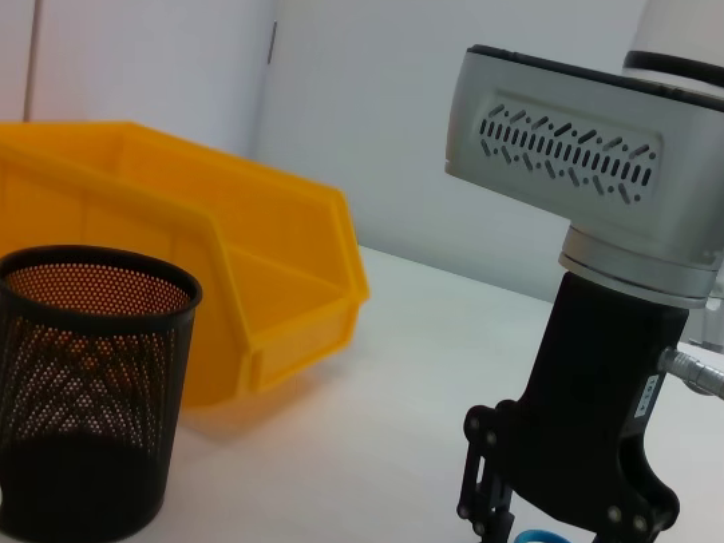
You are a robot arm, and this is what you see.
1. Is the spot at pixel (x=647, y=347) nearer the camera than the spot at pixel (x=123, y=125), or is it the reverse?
spot at pixel (x=647, y=347)
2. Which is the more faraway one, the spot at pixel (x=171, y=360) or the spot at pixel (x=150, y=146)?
spot at pixel (x=150, y=146)
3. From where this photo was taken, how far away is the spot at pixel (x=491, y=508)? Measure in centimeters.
34
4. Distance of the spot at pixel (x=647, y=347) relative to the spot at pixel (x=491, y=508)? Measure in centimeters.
12
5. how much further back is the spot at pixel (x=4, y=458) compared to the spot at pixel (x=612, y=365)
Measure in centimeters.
5
